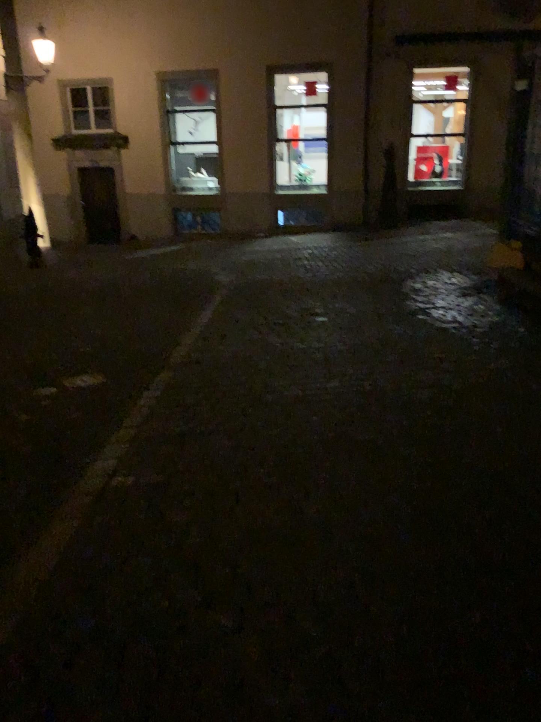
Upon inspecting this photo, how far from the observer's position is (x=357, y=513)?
2.66m

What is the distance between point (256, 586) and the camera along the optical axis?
2.22m

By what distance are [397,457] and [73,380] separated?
277 centimetres

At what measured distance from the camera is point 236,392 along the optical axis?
173 inches

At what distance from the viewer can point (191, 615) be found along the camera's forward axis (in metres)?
2.07

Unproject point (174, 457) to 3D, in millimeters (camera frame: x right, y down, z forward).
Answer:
(-538, 590, 3412)

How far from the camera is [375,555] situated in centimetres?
236

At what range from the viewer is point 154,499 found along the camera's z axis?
2936 millimetres

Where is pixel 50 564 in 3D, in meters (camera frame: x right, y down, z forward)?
(-0.89, 0.86, 2.45)

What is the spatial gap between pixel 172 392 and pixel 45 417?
92cm

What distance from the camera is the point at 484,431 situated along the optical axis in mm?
3408

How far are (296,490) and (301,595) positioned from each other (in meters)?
0.78

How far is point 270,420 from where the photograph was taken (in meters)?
3.83

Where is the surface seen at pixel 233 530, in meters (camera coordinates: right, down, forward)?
(-0.15, 0.77, 2.61)

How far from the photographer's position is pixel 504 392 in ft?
13.1
